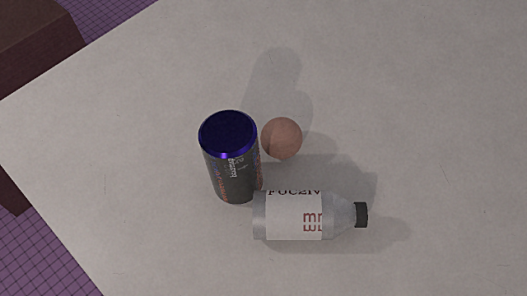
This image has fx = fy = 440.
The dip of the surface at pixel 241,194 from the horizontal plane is 90°.
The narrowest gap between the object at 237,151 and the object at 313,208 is 0.2 in.
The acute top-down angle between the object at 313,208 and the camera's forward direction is 84°.
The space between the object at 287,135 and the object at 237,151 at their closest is 0.7 in.
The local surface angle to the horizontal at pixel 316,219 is 36°.
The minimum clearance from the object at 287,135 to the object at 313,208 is 2.1 in.
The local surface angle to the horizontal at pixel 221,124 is 0°.
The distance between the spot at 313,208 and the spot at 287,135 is 4.3 in.
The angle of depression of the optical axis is 57°.
